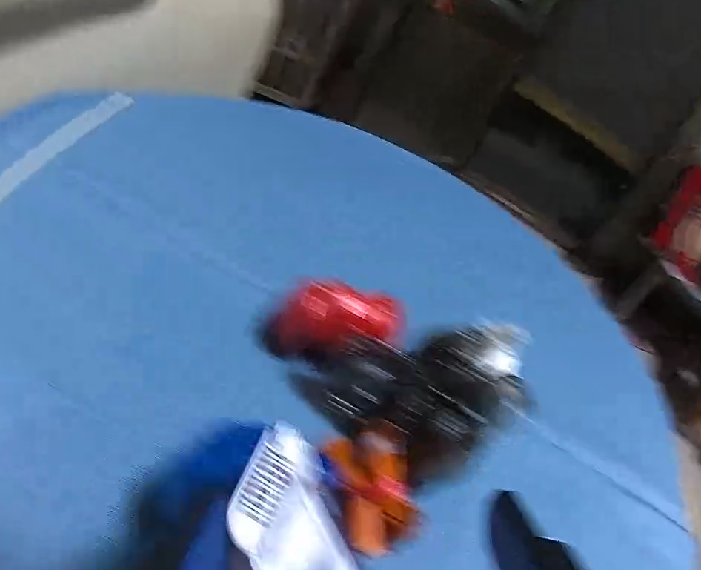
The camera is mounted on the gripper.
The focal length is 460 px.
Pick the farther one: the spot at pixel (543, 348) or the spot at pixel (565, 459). The spot at pixel (543, 348)
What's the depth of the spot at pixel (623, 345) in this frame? 21.4 in
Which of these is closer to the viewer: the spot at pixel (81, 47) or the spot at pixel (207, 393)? The spot at pixel (207, 393)
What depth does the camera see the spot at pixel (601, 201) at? 102.0 in
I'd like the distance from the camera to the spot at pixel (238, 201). 16.1 in
